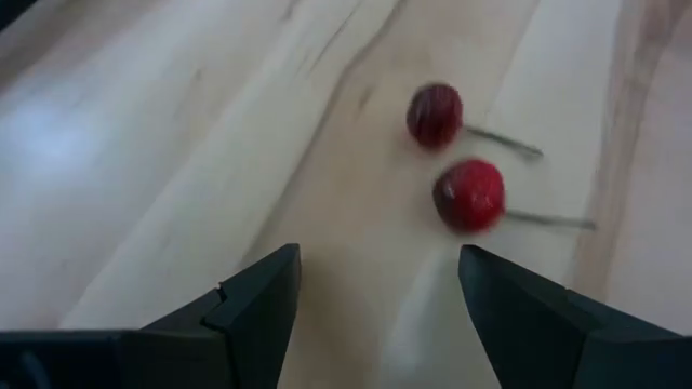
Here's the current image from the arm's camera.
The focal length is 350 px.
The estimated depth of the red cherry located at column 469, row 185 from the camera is 10.5 cm.
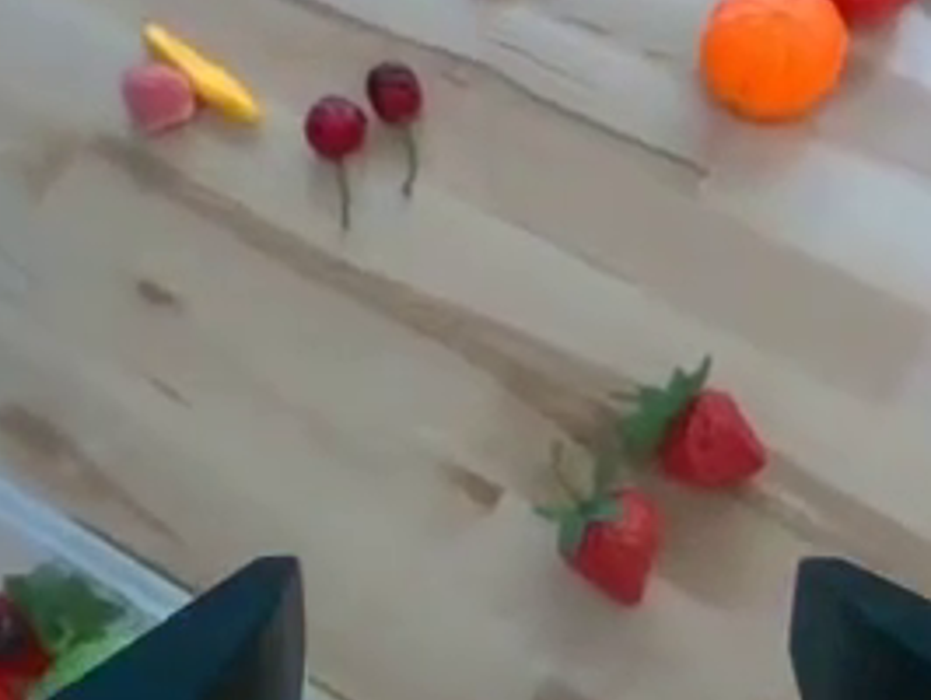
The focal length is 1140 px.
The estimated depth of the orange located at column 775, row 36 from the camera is 40.5 cm.
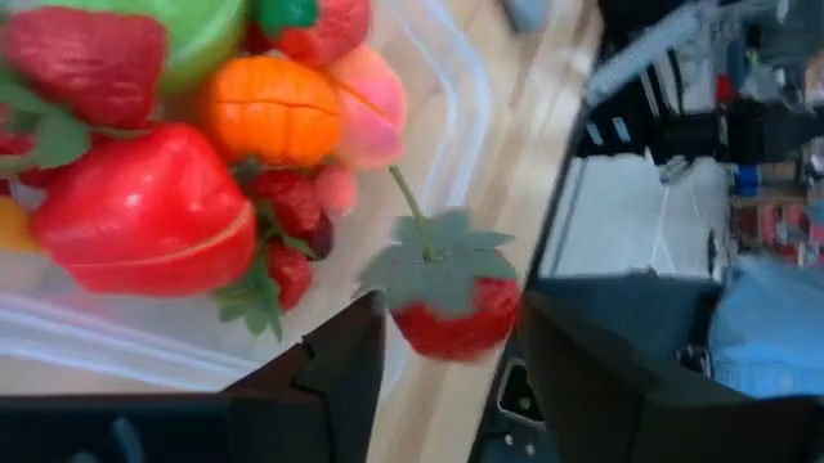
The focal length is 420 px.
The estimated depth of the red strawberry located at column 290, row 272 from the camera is 16.8 cm.
